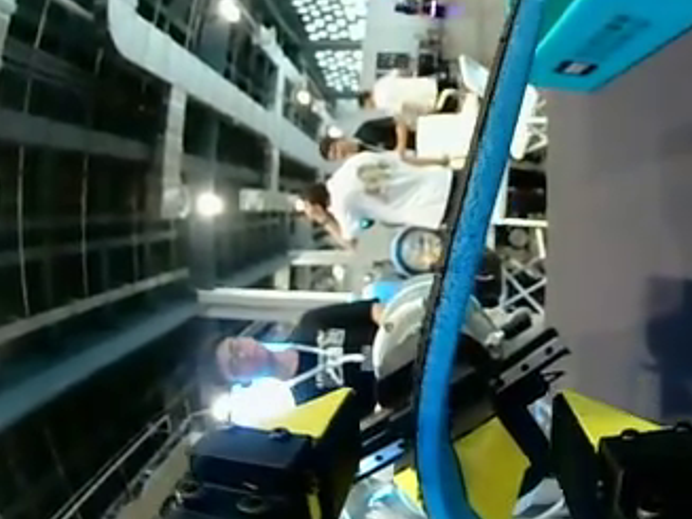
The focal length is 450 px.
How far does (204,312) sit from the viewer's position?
6923 millimetres

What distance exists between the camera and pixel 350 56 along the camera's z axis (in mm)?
7545

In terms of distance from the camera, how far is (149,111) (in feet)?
18.41

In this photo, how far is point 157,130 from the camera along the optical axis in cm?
584.9

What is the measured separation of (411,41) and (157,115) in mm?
4254

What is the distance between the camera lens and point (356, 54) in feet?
24.55

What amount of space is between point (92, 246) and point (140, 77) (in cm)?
229.2

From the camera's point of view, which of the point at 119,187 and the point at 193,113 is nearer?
the point at 119,187

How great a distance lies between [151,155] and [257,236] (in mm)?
2627

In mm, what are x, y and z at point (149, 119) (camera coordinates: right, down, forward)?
(-2869, -1850, 5649)

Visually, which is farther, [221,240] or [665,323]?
[221,240]

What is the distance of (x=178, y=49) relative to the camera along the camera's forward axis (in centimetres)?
571.7

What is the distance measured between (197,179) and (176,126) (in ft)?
3.14

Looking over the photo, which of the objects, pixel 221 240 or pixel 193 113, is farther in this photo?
pixel 221 240

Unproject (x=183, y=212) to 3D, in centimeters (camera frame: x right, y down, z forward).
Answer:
(-257.9, -67.3, 663.0)

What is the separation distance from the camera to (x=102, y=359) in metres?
5.08

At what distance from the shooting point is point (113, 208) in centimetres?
527.8
